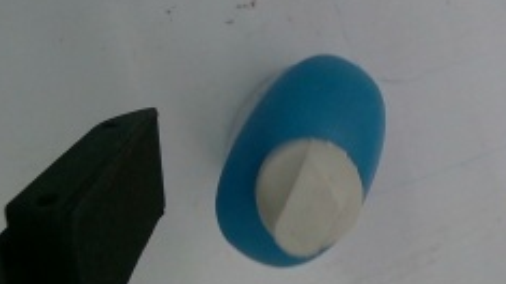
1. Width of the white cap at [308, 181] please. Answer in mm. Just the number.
32
